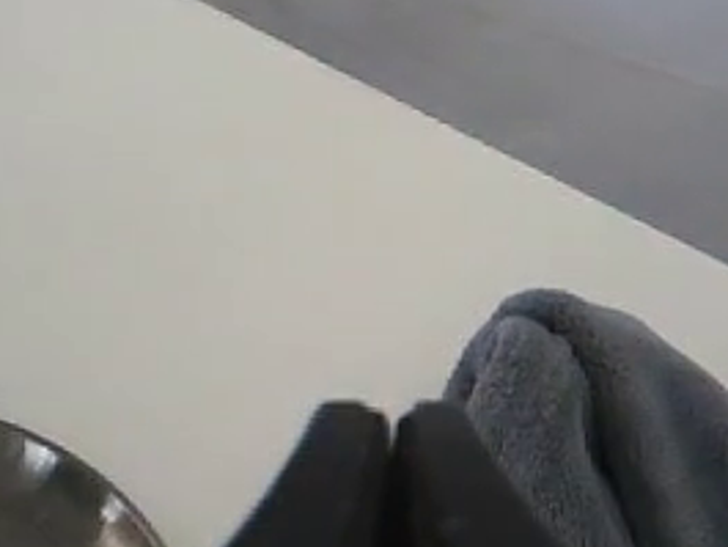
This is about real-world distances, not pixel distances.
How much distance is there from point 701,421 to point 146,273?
29.5 cm

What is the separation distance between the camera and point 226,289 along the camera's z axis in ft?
2.082

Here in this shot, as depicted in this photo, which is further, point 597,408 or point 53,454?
point 53,454

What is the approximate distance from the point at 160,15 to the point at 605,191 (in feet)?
1.950

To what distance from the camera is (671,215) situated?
1275 millimetres

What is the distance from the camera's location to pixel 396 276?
66.8cm

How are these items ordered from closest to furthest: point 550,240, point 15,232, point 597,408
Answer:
1. point 597,408
2. point 15,232
3. point 550,240

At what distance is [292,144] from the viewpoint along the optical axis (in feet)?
2.441

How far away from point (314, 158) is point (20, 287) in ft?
0.630

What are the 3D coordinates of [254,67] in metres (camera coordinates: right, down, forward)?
(-0.066, -0.124, 0.805)

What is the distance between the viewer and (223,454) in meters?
0.552

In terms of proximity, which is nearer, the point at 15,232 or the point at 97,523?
the point at 97,523

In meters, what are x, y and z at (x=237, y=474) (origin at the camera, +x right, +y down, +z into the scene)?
(-0.050, 0.080, 0.545)

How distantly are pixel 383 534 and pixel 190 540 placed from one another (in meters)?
0.430

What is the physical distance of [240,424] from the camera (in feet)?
1.861

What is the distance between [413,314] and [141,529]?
19.4 cm

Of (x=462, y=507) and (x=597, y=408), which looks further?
(x=597, y=408)

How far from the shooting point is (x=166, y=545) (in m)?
0.510

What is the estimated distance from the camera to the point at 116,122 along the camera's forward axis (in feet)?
2.401

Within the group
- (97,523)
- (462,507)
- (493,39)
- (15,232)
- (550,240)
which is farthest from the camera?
(493,39)

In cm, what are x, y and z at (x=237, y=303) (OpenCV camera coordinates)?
(-5.9, 1.4, 62.9)

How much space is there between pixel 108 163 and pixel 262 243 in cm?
9.8

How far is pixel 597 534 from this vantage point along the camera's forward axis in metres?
0.394
